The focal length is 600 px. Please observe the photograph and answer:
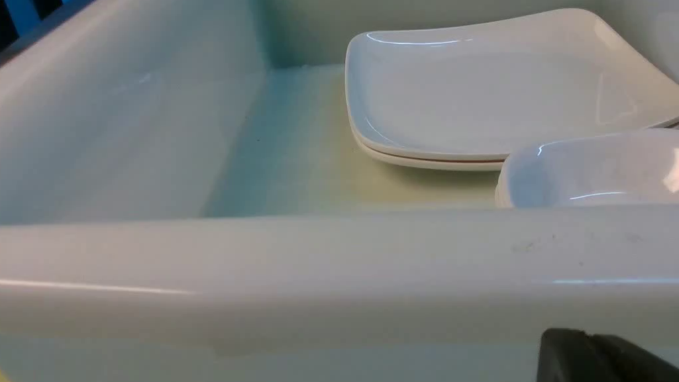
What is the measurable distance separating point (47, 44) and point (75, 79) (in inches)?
0.94

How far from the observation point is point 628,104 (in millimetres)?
423

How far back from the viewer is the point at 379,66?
0.51 m

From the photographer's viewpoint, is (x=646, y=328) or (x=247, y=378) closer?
(x=646, y=328)

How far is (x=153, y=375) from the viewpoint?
0.581 ft

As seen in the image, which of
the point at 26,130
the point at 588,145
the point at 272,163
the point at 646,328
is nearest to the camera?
the point at 646,328

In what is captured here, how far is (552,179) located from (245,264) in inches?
9.29

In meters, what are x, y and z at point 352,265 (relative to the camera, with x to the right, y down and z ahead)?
(0.003, 0.017, 0.134)

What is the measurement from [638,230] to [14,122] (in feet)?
0.73

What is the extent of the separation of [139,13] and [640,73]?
1.150 ft

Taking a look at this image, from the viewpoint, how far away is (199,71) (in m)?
0.41

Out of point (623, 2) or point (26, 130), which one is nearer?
point (26, 130)

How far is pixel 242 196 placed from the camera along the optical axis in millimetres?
424

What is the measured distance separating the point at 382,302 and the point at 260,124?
396mm

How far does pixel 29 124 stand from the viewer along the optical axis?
24.4 cm

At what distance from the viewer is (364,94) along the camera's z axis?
1.524 feet

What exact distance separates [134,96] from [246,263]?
217mm

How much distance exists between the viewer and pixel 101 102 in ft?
0.97

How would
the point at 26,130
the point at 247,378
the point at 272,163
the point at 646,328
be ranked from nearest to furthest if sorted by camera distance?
the point at 646,328, the point at 247,378, the point at 26,130, the point at 272,163

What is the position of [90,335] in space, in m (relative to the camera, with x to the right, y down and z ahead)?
(-0.060, 0.035, 0.146)

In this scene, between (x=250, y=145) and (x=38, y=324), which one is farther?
(x=250, y=145)

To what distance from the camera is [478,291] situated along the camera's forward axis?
12.5 cm

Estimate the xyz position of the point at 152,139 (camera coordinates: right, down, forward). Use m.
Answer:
(-0.104, -0.029, 0.341)
